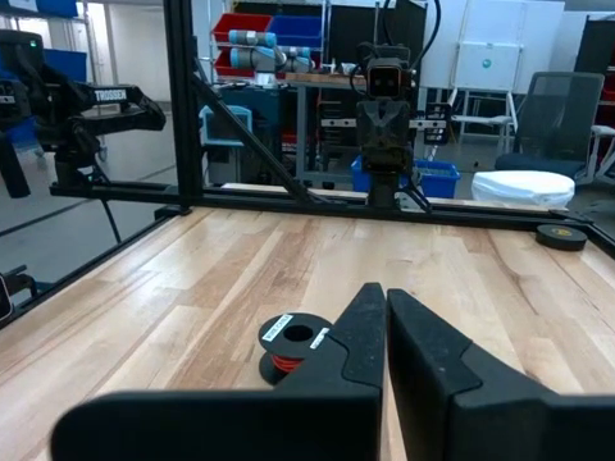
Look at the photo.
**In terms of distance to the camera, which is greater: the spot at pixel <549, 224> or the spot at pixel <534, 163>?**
the spot at pixel <534, 163>

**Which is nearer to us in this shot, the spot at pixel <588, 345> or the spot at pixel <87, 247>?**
the spot at pixel <588, 345>

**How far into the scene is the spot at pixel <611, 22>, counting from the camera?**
3.65 meters

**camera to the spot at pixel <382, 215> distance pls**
0.74 meters

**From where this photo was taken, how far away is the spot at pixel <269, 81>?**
2.56 meters

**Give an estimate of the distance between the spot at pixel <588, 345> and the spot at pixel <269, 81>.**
2.44 meters

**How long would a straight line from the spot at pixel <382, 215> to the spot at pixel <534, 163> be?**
2.35 meters

